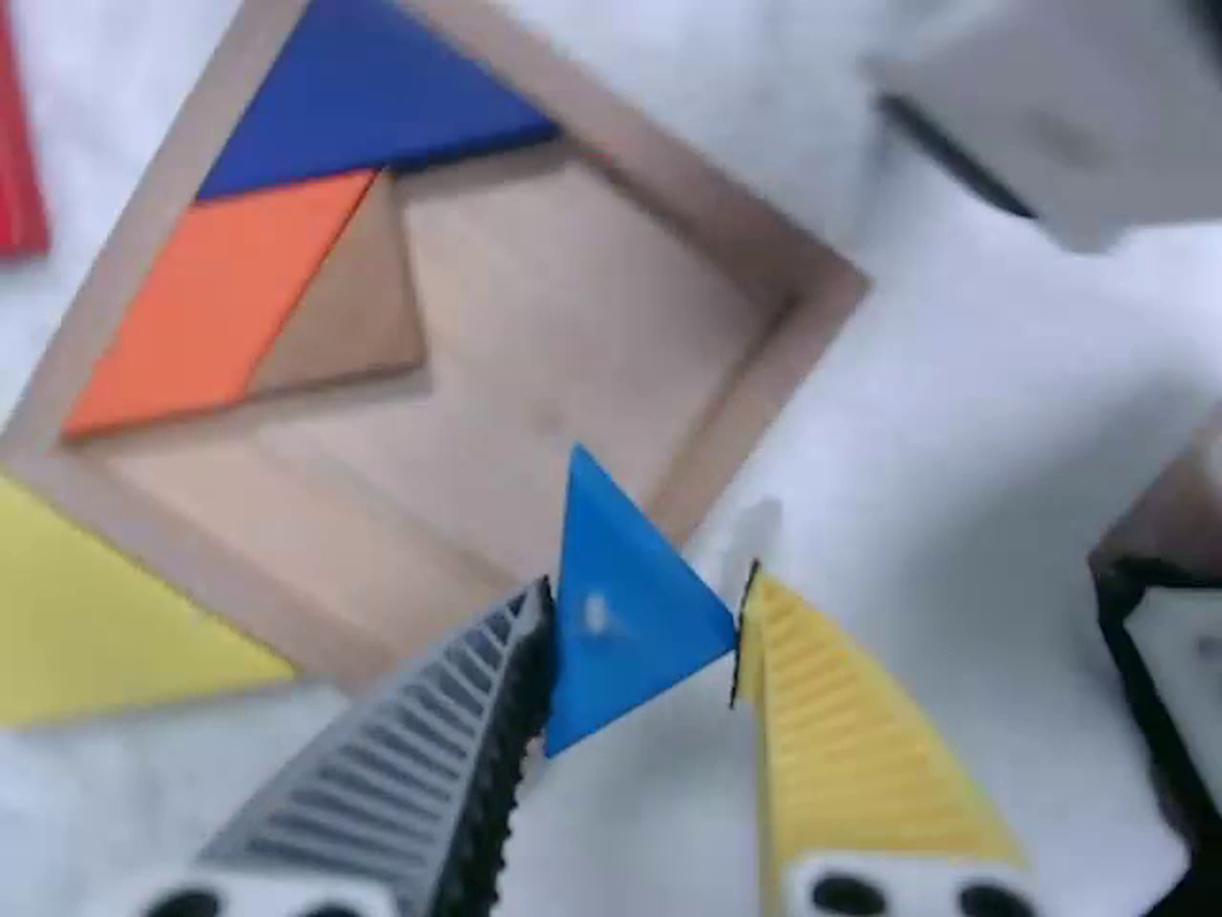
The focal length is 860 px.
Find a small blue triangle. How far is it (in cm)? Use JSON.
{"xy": [617, 572], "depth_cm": 11.7}
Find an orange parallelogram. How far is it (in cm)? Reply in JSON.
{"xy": [209, 295], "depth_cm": 16.3}
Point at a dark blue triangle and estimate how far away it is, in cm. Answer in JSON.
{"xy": [363, 96], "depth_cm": 15.6}
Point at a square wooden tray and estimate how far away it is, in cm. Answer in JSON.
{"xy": [776, 363], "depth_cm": 16.1}
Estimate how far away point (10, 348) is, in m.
0.176
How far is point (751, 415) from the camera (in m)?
0.163
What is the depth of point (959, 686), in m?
0.174
